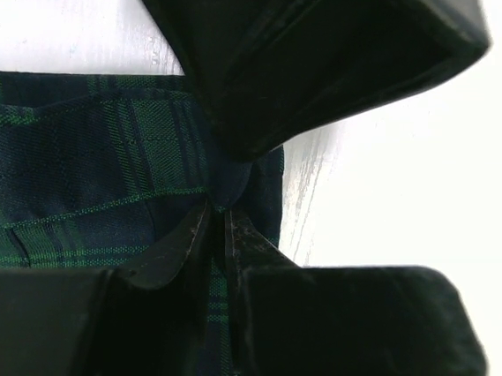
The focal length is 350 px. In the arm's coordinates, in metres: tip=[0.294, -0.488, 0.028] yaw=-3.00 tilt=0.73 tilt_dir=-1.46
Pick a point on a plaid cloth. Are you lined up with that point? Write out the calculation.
Plaid cloth: pixel (74, 169)
Spot straight below the gripper: (220, 207)
Error right in the image ≈ -0.058 m
Error up in the image ≈ 0.018 m
Image right, in the arm's axes = (cos(yaw), sin(yaw)) = (cos(-3.00), sin(-3.00)) = (-0.990, -0.141)
Image up, in the arm's axes = (-sin(yaw), cos(yaw)) = (0.141, -0.990)
Move = error right × image right + error up × image up = -0.058 × (-0.990, -0.141) + 0.018 × (0.141, -0.990) = (0.060, -0.010) m
Goal = tip + move = (0.294, -0.488) + (0.060, -0.010) = (0.354, -0.498) m
Distance to move = √(0.060² + (-0.010)²) = 0.061 m
Lined up (within 0.02 m)? 0.061 ≥ 0.02, so no
